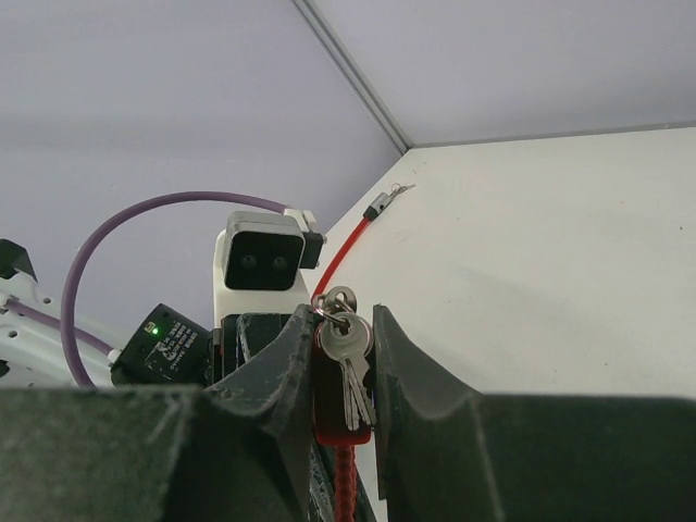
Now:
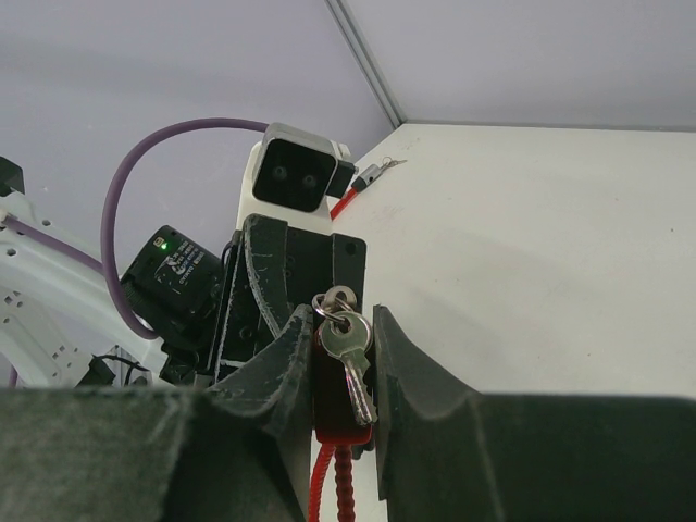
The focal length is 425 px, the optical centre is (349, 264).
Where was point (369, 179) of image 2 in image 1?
[379, 207]
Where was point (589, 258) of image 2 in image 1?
[600, 266]
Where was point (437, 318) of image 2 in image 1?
[453, 340]
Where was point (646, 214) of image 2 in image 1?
[654, 216]
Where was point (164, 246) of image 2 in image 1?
moved
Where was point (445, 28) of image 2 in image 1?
[437, 55]
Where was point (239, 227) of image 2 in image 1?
moved
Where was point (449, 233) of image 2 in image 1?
[460, 253]
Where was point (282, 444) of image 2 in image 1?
on the gripper
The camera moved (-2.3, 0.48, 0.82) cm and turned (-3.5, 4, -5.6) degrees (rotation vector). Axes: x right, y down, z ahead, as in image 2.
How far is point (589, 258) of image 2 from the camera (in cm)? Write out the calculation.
In image 1: (600, 266)
Lens distortion: small
Without the rotation = (600, 266) rotated by (3.5, -4, 5.6) degrees = (561, 263)
Parallax in x = 561 - 589 = -28 px
Pixels from centre = 561 - 349 = 212 px
Depth = (focal length × move right - pixels from centre × move ahead) / parallax = (425 × (-2.3) - 212 × 0.82) / (-28) = (-977.5 - 173.84) / (-28) = -1151.34 / (-28) = 41.1 cm
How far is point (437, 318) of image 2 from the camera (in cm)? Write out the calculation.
In image 1: (453, 340)
Lens distortion: small
Without the rotation = (453, 340) rotated by (3.5, -4, 5.6) degrees = (415, 321)
Parallax in x = 415 - 437 = -22 px
Pixels from centre = 415 - 349 = 66 px
Depth = (focal length × move right - pixels from centre × move ahead) / parallax = (425 × (-2.3) - 66 × 0.82) / (-22) = (-977.5 - 54.12) / (-22) = -1031.62 / (-22) = 46.9 cm
